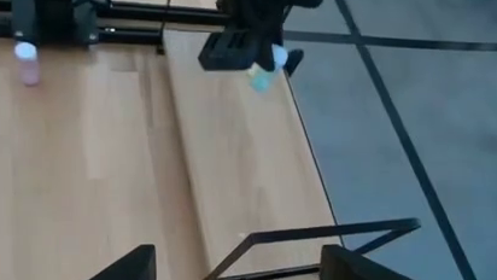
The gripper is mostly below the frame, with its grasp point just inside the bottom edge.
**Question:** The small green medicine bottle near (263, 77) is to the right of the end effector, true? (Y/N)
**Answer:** Y

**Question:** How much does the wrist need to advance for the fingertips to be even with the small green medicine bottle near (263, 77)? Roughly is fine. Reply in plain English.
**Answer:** The small green medicine bottle near (263, 77) lies ahead of the gripper tips, along the gripper axis, by 43 centimeters.

